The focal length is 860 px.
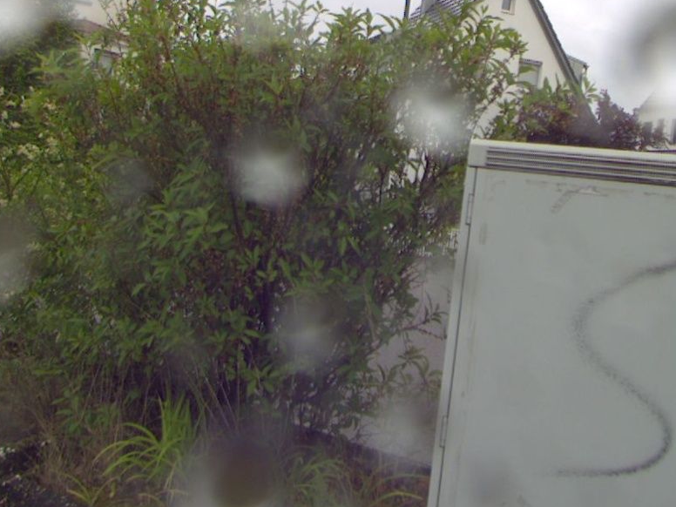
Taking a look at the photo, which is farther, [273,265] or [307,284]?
[307,284]

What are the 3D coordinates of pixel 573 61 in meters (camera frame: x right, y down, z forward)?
(9.46, -7.43, 34.01)

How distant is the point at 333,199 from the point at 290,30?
2.06ft

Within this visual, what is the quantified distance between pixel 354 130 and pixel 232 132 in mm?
704

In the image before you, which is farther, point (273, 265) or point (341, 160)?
point (341, 160)

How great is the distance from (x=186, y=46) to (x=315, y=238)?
30.4 inches

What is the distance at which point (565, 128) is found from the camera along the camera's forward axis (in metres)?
2.50

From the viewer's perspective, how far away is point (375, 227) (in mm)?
3288

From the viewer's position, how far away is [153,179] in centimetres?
296

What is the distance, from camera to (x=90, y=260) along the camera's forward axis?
333 centimetres

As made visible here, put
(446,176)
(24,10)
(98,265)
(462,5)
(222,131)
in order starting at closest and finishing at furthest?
(222,131) → (446,176) → (462,5) → (98,265) → (24,10)

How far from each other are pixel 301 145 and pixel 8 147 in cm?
2417

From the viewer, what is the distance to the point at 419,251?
3.02 m

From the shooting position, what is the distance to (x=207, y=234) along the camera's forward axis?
259cm

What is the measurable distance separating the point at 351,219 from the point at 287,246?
0.98ft

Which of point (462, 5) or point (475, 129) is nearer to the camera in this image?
point (475, 129)

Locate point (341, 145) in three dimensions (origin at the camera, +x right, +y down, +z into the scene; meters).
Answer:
(0.01, -0.41, 3.36)

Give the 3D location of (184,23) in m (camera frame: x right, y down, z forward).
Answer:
(-0.46, -0.66, 2.51)

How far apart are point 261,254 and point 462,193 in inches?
27.4

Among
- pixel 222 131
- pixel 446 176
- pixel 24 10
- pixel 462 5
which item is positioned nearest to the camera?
pixel 222 131

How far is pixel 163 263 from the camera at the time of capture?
329cm

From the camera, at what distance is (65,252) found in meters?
3.23

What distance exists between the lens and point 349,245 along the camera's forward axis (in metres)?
3.38
